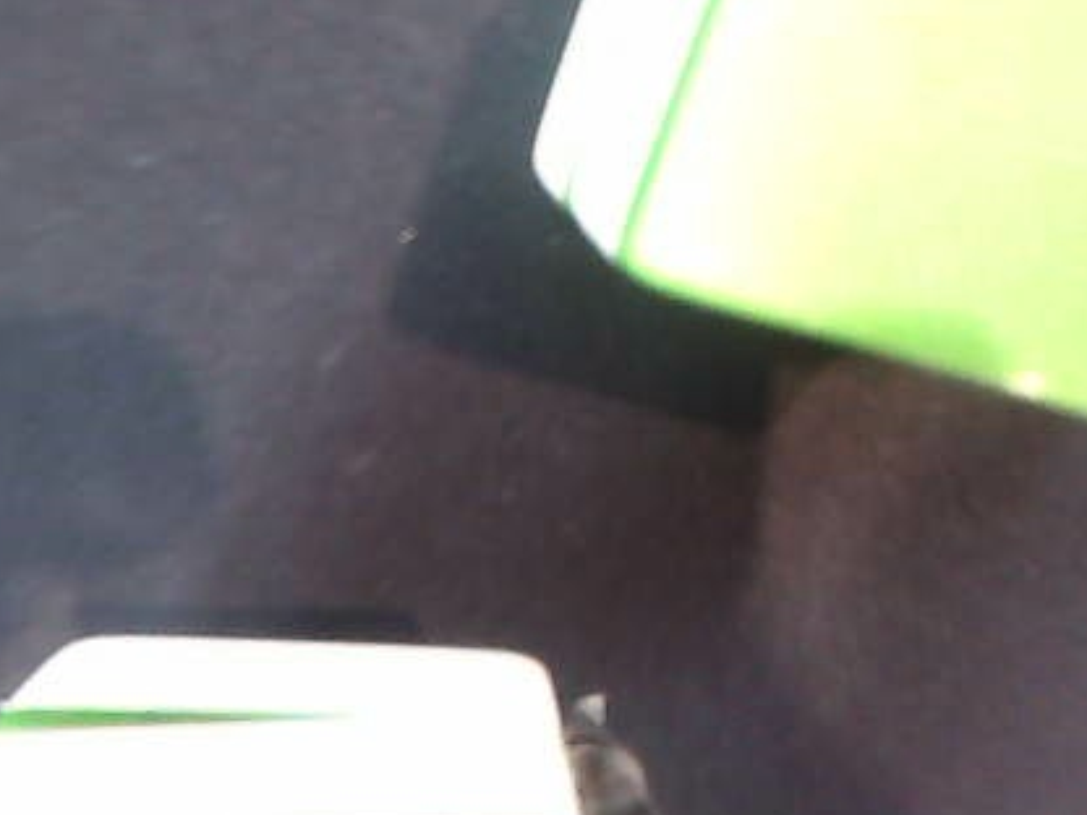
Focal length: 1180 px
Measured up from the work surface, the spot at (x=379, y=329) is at 0.0 cm.
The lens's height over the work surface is 11.8 cm.
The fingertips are 3.7 cm off the work surface.
